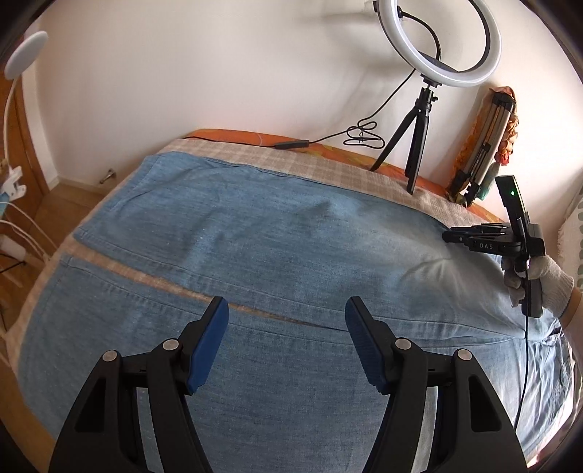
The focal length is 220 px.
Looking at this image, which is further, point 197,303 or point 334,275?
point 334,275

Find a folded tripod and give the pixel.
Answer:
(484, 153)

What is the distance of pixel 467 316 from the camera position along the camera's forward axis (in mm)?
202

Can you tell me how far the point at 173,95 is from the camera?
44.1 centimetres

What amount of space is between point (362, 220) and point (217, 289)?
0.205m

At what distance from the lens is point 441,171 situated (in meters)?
0.430

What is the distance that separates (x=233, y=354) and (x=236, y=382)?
0.079ft

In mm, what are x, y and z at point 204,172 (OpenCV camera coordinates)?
(-134, -113, 337)

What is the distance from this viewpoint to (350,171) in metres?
0.386

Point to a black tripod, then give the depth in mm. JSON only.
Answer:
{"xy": [418, 146], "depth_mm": 327}

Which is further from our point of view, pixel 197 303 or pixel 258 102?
pixel 258 102

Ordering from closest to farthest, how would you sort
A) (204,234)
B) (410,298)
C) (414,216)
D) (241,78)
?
1. (410,298)
2. (204,234)
3. (414,216)
4. (241,78)

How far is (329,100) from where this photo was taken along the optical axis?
399 mm

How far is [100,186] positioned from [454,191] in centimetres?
132.3

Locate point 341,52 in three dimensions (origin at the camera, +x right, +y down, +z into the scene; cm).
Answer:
(10.8, -37.3, 31.5)

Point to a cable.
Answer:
(360, 135)

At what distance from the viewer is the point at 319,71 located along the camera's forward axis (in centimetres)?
35.7

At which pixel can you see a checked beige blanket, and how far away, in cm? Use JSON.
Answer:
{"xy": [320, 164], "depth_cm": 38.7}

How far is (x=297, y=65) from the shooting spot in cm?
35.6

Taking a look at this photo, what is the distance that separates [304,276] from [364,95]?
1.293 feet

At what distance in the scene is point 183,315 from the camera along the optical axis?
177 mm
